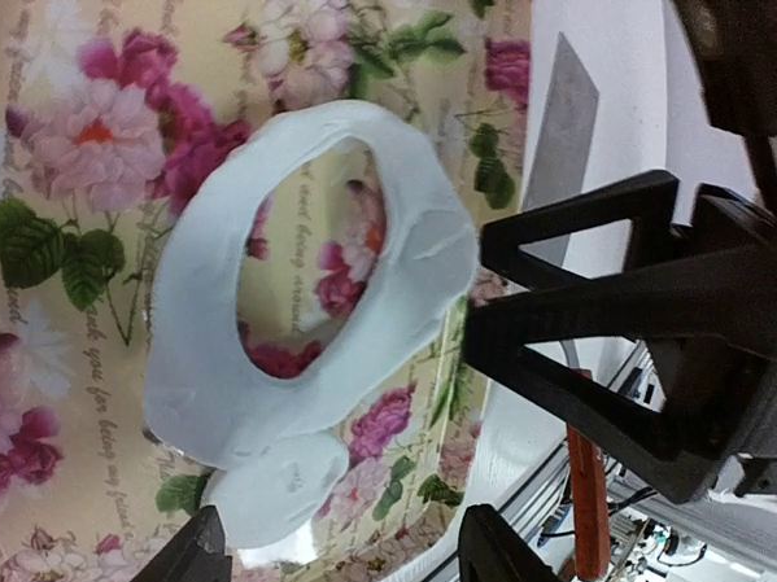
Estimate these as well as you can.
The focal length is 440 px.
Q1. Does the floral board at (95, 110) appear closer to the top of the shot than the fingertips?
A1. Yes.

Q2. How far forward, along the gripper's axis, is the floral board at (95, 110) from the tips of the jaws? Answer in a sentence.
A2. I'd say 2.9 cm.

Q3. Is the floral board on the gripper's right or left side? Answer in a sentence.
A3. Pretty sure it's left.

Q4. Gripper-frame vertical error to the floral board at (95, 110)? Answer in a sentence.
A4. It's 9.1 cm up.

